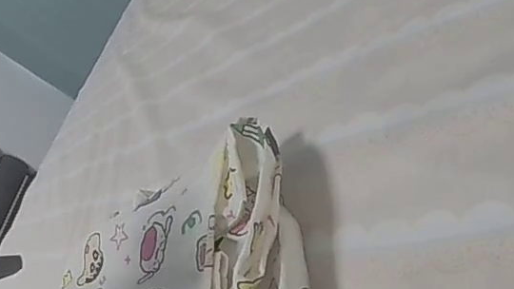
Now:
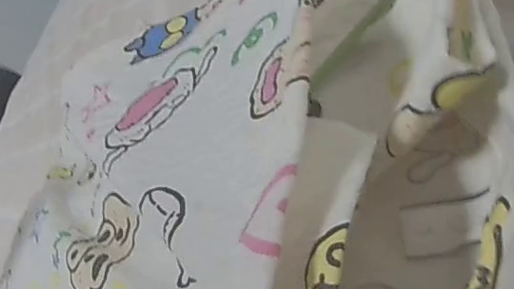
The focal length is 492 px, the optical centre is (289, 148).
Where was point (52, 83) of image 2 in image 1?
[66, 200]
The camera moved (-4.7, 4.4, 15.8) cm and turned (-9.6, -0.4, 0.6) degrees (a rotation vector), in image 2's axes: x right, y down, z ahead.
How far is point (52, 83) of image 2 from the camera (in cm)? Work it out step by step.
Same point in image 1: (66, 200)
Lens distortion: too large to triangulate
Depth ≈ 60.3 cm
